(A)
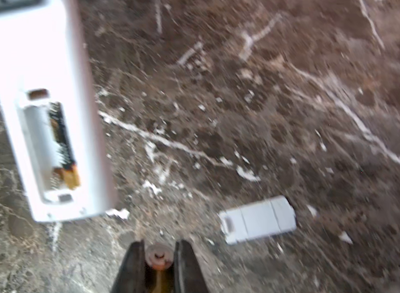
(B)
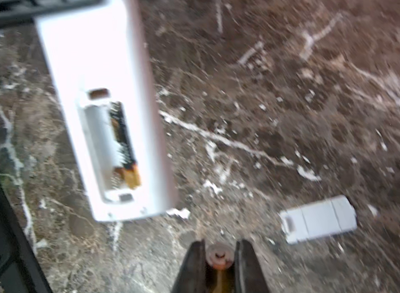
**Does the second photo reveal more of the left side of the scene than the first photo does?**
yes

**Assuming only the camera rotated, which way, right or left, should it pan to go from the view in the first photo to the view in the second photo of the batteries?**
left

